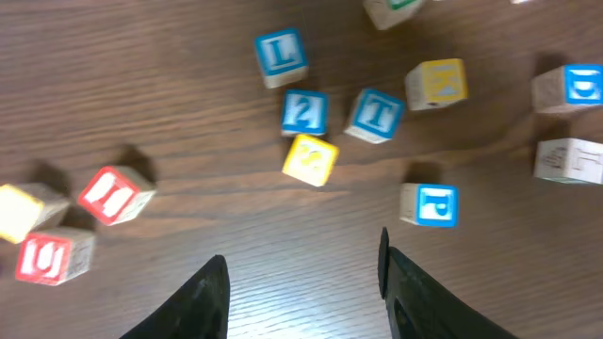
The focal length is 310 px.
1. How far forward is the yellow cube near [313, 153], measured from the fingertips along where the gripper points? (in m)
Something like 0.130 meters.
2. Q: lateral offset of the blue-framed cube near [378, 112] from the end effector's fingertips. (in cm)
Around 5.6 centimeters right.
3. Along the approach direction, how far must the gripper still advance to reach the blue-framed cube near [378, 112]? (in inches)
5.7 inches forward.
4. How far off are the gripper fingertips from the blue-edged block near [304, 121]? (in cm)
I'd put it at 14.0 centimeters.
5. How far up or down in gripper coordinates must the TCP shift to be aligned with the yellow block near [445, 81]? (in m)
Go 0.036 meters up.
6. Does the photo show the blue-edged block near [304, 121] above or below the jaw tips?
In the photo, the blue-edged block near [304, 121] is above the jaw tips.
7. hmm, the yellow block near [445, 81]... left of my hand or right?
Going by the photo, right.
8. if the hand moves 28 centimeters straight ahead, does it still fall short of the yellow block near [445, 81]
no
